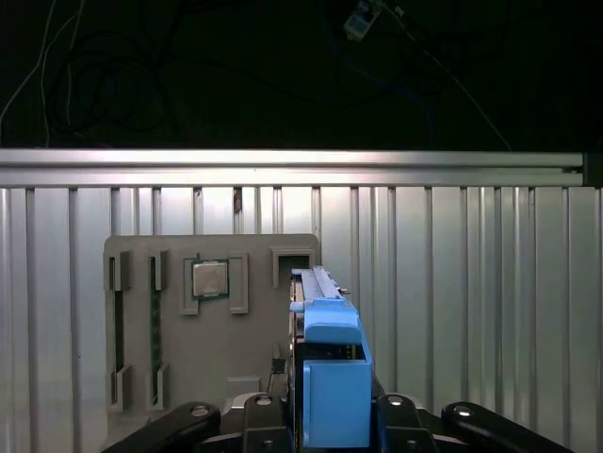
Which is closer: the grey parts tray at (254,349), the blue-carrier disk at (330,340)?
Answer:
The blue-carrier disk.
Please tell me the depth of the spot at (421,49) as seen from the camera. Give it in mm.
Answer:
Roughly 1273 millimetres.
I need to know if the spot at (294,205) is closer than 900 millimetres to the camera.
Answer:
Yes.
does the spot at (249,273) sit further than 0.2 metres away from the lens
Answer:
Yes.
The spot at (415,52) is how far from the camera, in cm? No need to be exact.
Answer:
Roughly 127 centimetres.
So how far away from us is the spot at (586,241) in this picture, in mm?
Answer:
Roughly 417 millimetres.
